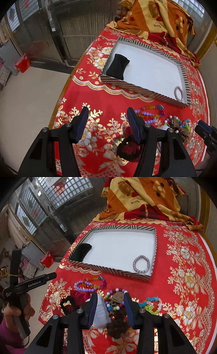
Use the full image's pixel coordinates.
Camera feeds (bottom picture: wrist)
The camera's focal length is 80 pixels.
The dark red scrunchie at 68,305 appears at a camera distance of 23.6 cm.
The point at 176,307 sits 15.2 cm from the camera.
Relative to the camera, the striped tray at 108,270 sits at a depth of 24.7 cm.
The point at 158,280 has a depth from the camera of 20.6 cm.
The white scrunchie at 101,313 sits 17.6 cm from the camera.
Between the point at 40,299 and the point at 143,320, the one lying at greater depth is the point at 40,299.
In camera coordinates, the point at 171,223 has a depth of 30.3 cm.
